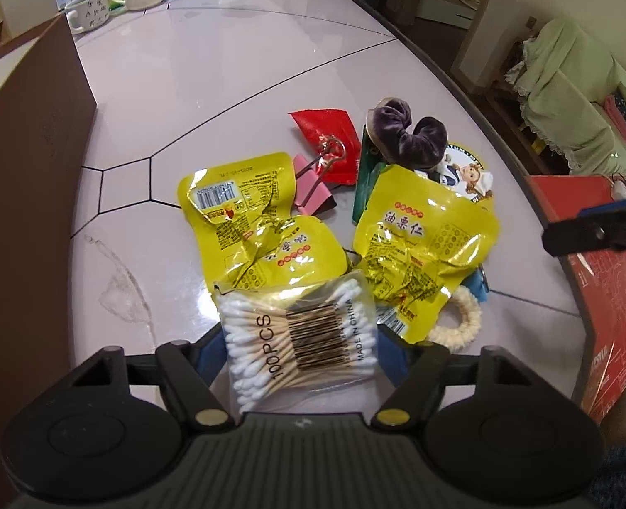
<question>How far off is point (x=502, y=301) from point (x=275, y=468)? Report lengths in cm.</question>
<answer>22.1 cm.</answer>
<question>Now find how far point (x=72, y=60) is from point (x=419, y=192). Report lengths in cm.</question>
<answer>30.3 cm.</answer>
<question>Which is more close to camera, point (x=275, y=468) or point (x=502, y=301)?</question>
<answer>Point (x=275, y=468).</answer>
